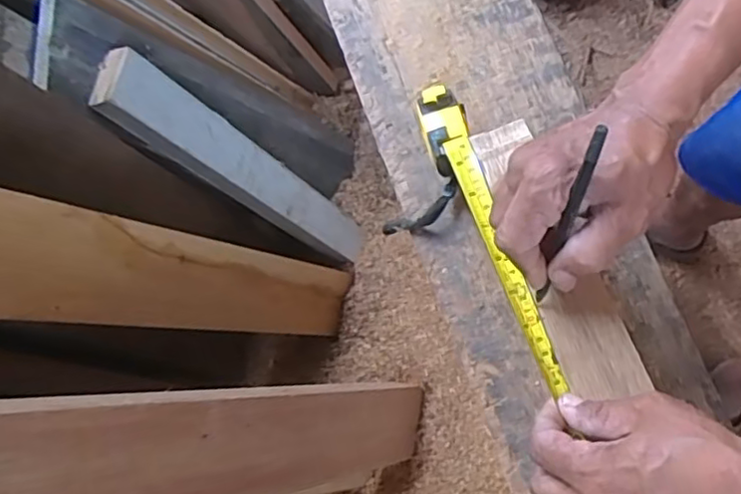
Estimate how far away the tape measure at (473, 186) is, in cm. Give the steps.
Edges: (435, 84), (554, 398)
Actual size ≈ 24.7 cm
Apparent size = √((554 - 435)² + (398 - 84)²) = 336 px
Focal length ≈ 660 px
Depth = focal length · actual size / apparent size = 660 · 24.7 / 336 = 48.5 cm
